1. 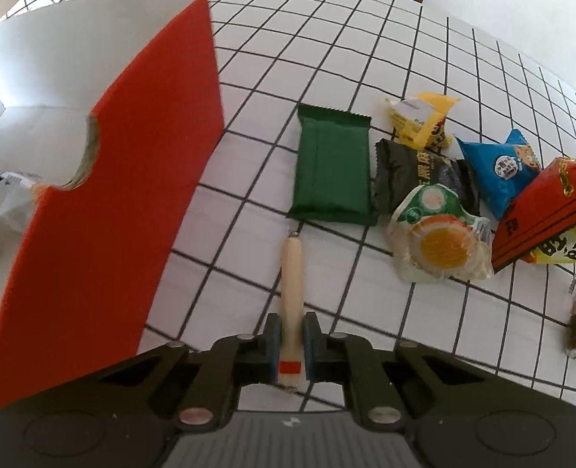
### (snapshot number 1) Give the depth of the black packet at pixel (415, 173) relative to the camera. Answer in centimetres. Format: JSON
{"estimate_cm": 17.4}

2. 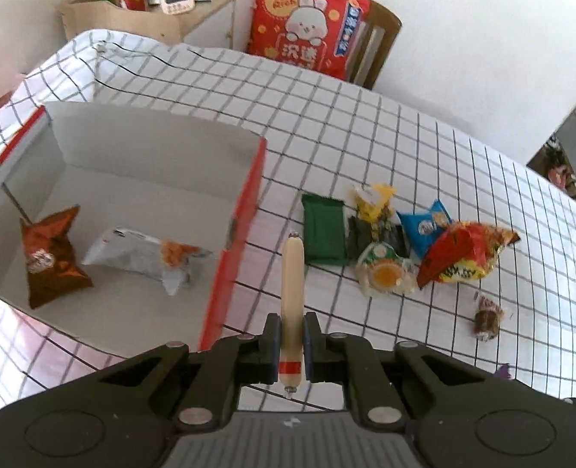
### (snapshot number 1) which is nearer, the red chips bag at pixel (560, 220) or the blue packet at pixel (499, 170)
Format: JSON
{"estimate": "red chips bag"}

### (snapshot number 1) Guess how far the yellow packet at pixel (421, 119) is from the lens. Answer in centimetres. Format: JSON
{"estimate_cm": 19.2}

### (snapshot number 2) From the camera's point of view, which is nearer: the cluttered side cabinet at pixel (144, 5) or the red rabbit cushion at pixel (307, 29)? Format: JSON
{"estimate": "cluttered side cabinet"}

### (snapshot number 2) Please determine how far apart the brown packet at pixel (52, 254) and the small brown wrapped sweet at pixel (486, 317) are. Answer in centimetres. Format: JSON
{"estimate_cm": 46.2}

